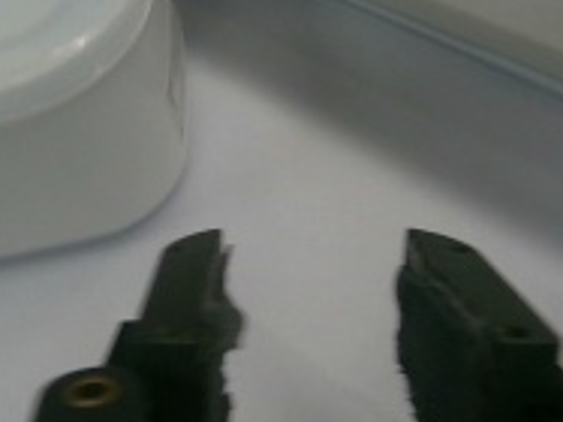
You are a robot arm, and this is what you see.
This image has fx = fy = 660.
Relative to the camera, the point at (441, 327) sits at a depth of 8.6 centimetres.
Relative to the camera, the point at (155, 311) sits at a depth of 8.1 centimetres.
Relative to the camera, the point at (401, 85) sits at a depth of 19.7 centimetres.
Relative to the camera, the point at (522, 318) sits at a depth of 7.9 centimetres.
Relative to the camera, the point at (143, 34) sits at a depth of 13.5 centimetres.
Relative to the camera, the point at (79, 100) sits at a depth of 13.5 centimetres.
